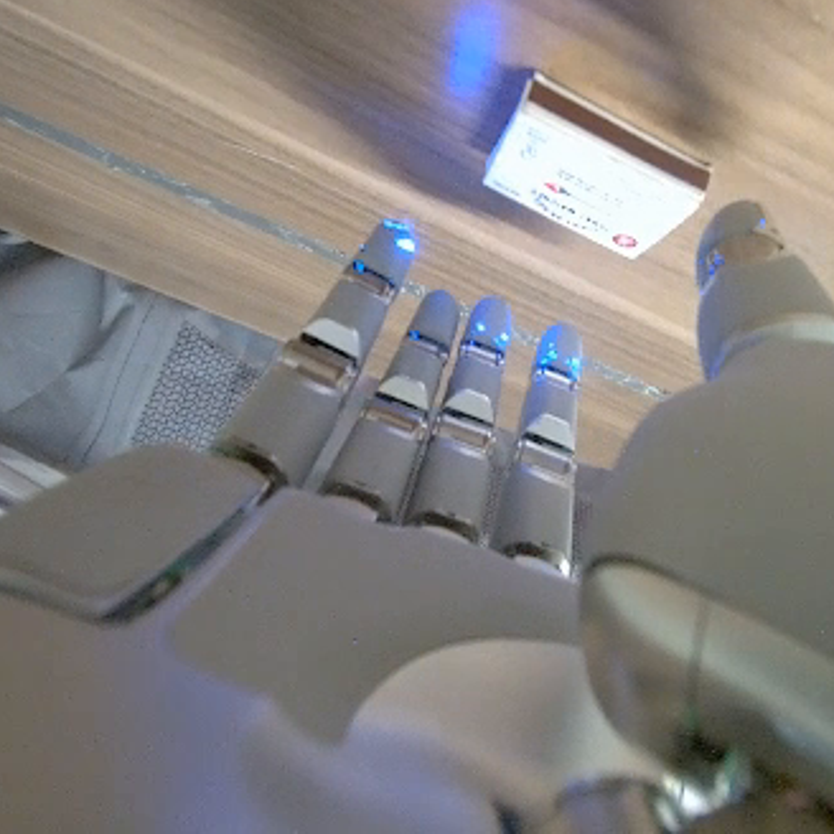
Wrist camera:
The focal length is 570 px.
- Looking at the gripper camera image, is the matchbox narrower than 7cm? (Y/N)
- Y
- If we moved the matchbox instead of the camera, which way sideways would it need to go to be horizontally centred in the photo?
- left
